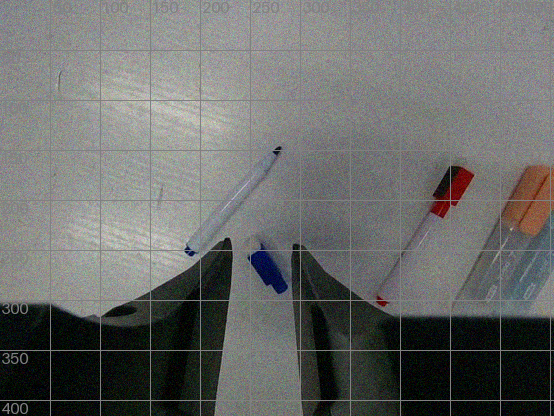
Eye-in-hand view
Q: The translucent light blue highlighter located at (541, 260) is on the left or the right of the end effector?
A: right
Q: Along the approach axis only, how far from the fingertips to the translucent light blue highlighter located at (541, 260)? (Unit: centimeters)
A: 4.1 cm
